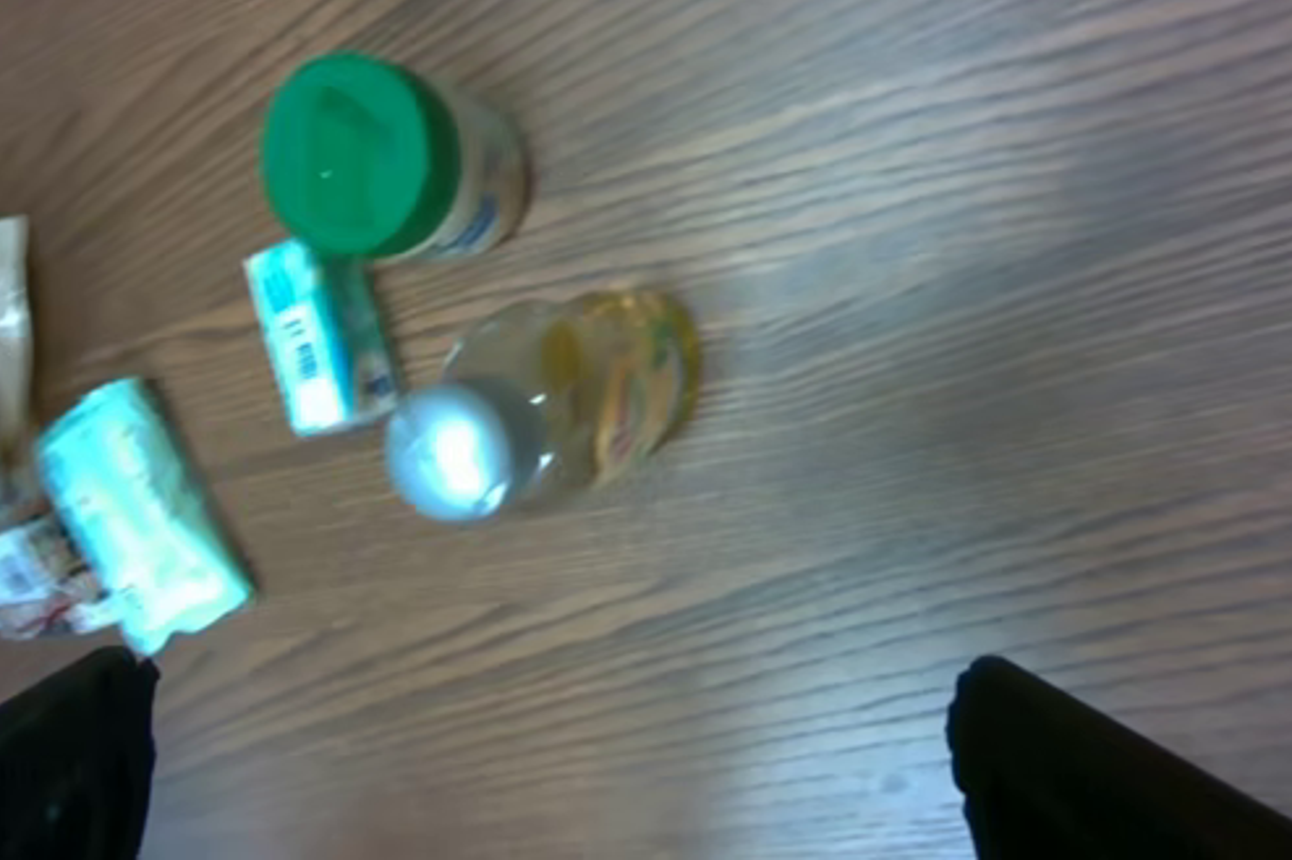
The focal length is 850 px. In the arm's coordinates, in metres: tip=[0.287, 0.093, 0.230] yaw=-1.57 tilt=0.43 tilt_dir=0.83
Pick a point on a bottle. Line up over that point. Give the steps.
Bottle: pixel (545, 411)
Spot straight below the gripper: (784, 394)
Error right in the image ≈ -0.043 m
Error up in the image ≈ 0.013 m
Image right, in the arm's axes = (cos(yaw), sin(yaw)) = (cos(-1.57), sin(-1.57)) = (0.001, -1.000)
Image up, in the arm's axes = (-sin(yaw), cos(yaw)) = (1.000, 0.001)
Move = error right × image right + error up × image up = -0.043 × (0.001, -1.000) + 0.013 × (1.000, 0.001) = (0.013, 0.043) m
New position = tip + move = (0.287, 0.093) + (0.013, 0.043) = (0.300, 0.136) m
Distance to move = √(0.013² + 0.043²) = 0.045 m
Lined up to begin with (within 0.02 m)? 0.045 ≥ 0.02, so no
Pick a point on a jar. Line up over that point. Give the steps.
Jar: pixel (377, 160)
Spot straight below the gripper: (784, 394)
Error right in the image ≈ -0.122 m
Error up in the image ≈ 0.081 m
Image right, in the arm's axes = (cos(yaw), sin(yaw)) = (cos(-1.57), sin(-1.57)) = (0.001, -1.000)
Image up, in the arm's axes = (-sin(yaw), cos(yaw)) = (1.000, 0.001)
Move = error right × image right + error up × image up = -0.122 × (0.001, -1.000) + 0.081 × (1.000, 0.001) = (0.081, 0.122) m
New position = tip + move = (0.287, 0.093) + (0.081, 0.122) = (0.368, 0.215) m
Distance to move = √(0.081² + 0.122²) = 0.146 m
Lined up to begin with (within 0.02 m)? 0.146 ≥ 0.02, so no
